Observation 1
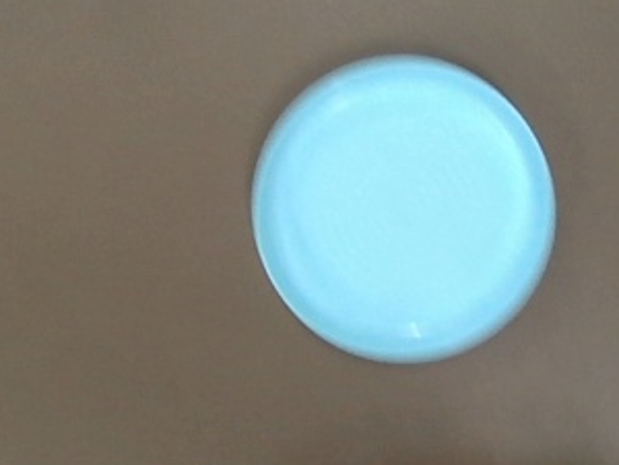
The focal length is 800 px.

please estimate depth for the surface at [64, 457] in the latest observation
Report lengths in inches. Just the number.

22.0

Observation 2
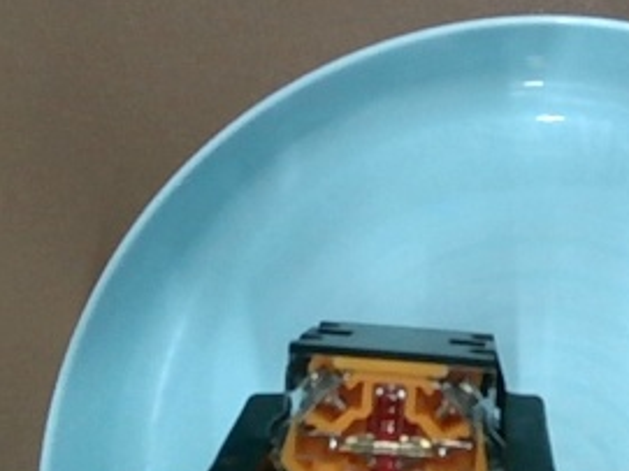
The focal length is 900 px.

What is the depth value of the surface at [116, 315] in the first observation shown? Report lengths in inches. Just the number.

21.3

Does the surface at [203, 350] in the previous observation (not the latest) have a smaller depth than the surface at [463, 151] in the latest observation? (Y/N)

N

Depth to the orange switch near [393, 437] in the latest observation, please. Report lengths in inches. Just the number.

5.8

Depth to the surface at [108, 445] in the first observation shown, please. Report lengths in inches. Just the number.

21.8

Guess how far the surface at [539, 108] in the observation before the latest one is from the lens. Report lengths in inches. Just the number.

19.8

